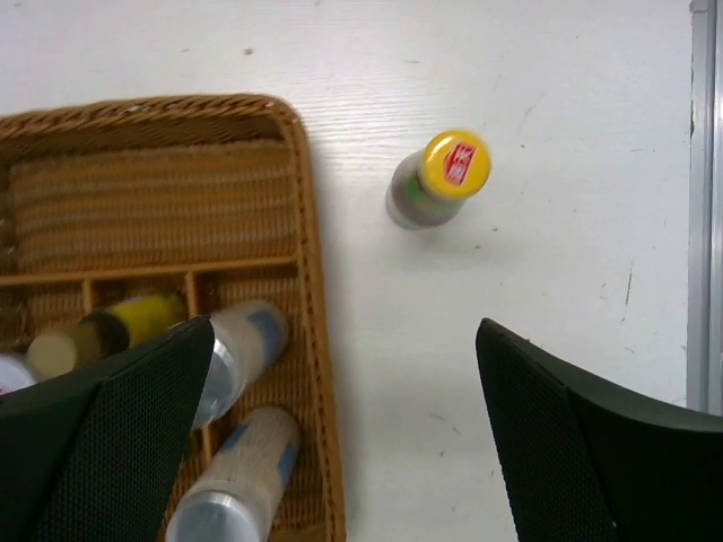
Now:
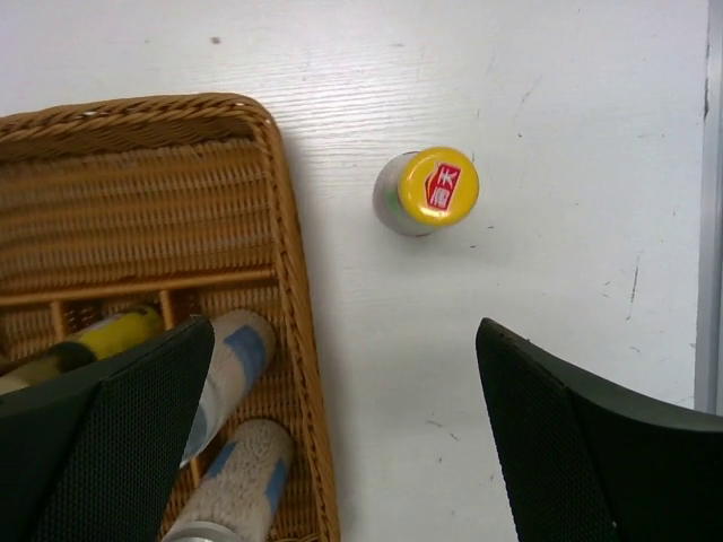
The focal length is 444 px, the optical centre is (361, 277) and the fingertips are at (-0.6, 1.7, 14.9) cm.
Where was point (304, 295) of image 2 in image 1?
[319, 285]
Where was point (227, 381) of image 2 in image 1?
[249, 351]
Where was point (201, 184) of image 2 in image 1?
[228, 180]
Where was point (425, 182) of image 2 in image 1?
[443, 159]
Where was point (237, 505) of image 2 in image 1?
[252, 472]
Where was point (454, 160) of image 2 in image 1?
[470, 140]
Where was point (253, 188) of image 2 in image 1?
[276, 185]
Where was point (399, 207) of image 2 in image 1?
[418, 187]
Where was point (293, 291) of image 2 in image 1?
[310, 278]
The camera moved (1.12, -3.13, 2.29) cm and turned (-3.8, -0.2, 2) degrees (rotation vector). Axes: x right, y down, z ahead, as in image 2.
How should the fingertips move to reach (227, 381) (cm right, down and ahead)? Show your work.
Same point in image 1: (249, 351)
Lens distortion: small
With the camera's turn undone = (249, 351) rotated by (3.8, 0.2, -2) degrees = (254, 325)
Shift in y = 325 - 381 = -56 px
Pixels from centre = 325 - 277 = 48 px
Depth = (focal length * move down - pixels from centre * move ahead) / shift = (444 * (-3.13) - 48 * 2.29) / (-56) = (-1389.72 - 109.92) / (-56) = -1499.64 / (-56) = 26.8 cm
Right of the camera = (x - centre x) * depth / focal length = (227 - 361) * 26.8 / 444 = -8.1 cm
Down from the camera = (y - centre y) * depth / focal length = (381 - 277) * 26.8 / 444 = 6.3 cm
From the fingertips = (right, down, depth) - fingertips = (-8.1, 6.3, 26.8) - (-0.6, 1.7, 14.9) = (-7.5, 4.6, 11.9) cm
Would the fingertips close on that exact spot? no
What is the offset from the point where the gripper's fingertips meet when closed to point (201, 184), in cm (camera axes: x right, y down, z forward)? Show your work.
Same point in image 1: (228, 180)
Lens distortion: small
With the camera's turn undone = (228, 180) rotated by (3.8, 0.2, -2) degrees = (224, 154)
Shift in y = 154 - 184 = -30 px
Pixels from centre = 154 - 277 = -123 px
Depth = (focal length * move down - pixels from centre * move ahead) / shift = (444 * (-3.13) - (-123) * 2.29) / (-30) = (-1389.72 - (-281.67)) / (-30) = -1108.05 / (-30) = 36.9 cm
Right of the camera = (x - centre x) * depth / focal length = (201 - 361) * 36.9 / 444 = -13.3 cm
Down from the camera = (y - centre y) * depth / focal length = (184 - 277) * 36.9 / 444 = -7.7 cm
From the fingertips = (right, down, depth) - fingertips = (-13.3, -7.7, 36.9) - (-0.6, 1.7, 14.9) = (-12.7, -9.4, 22.0) cm
Would the fingertips close on that exact spot? no
